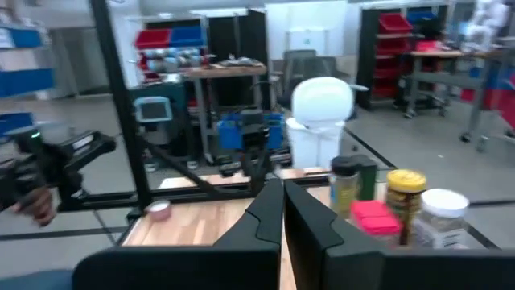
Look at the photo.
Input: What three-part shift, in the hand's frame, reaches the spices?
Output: Your fingertips get to the spices if you move the hand 13.7 centimetres to the right, 14.6 centimetres down and 18.4 centimetres forward.
